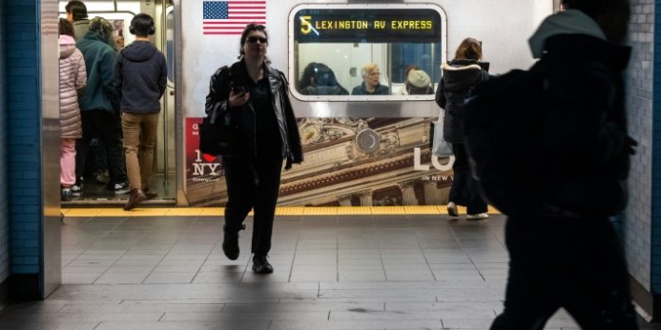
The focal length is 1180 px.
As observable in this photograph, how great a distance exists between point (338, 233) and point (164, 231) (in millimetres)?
1452

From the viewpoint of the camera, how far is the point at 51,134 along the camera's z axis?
23.4ft

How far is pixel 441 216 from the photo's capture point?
10468mm

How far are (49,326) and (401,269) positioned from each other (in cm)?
257

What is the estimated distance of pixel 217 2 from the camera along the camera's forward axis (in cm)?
1089

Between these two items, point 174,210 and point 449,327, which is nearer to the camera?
point 449,327

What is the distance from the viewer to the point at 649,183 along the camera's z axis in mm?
6158

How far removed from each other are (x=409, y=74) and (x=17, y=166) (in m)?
4.94

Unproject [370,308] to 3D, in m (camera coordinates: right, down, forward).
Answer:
(0.23, 0.81, 6.69)

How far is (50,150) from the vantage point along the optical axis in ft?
23.3

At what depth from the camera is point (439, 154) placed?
1053 cm

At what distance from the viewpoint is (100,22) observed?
1173 centimetres

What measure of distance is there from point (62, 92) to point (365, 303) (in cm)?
490

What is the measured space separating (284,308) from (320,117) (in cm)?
441

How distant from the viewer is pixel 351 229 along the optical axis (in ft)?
32.1

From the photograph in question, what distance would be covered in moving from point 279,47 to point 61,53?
6.51 ft

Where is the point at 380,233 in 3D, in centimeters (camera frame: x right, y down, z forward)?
(40, 55, 957)

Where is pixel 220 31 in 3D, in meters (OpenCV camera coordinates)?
(-1.02, -1.23, 10.93)

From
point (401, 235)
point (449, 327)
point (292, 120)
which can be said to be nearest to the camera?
point (449, 327)

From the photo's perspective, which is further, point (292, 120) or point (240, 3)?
point (240, 3)

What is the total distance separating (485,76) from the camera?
32.2 ft

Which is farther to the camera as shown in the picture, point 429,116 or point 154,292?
point 429,116

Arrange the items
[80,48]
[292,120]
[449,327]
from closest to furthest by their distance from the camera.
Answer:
[449,327] < [292,120] < [80,48]
